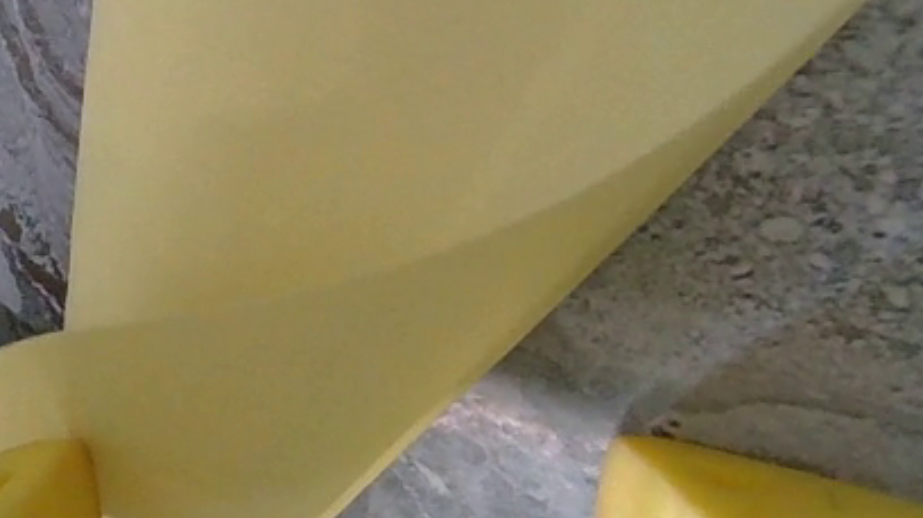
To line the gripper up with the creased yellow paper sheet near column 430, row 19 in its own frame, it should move 0.8 cm to the right and 4.4 cm up.
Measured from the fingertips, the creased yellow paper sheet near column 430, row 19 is 4.9 cm away.
